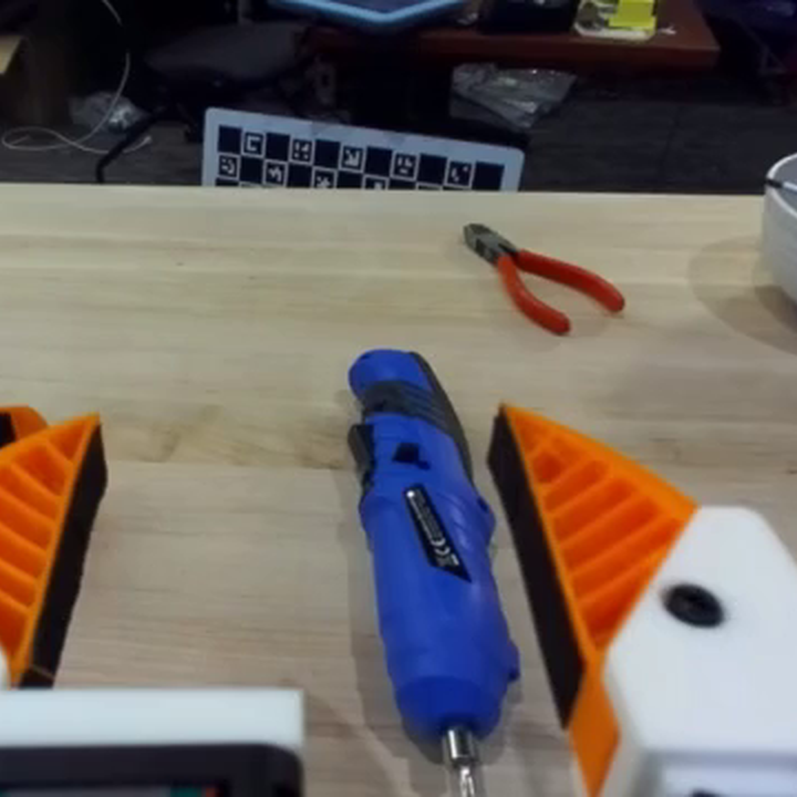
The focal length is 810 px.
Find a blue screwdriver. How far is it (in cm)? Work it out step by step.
Location: (426, 516)
Endpoints: (378, 582), (489, 562)
Size in the image = √((489 − 378)² + (582 − 562)²) = 113 px
Actual size ≈ 4.3 cm
Distance = focal length × actual size ÷ size in the image = 810 × 4.3 ÷ 113 = 30.8 cm
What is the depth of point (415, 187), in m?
1.514
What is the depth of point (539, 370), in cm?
46.4
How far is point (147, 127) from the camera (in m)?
2.933
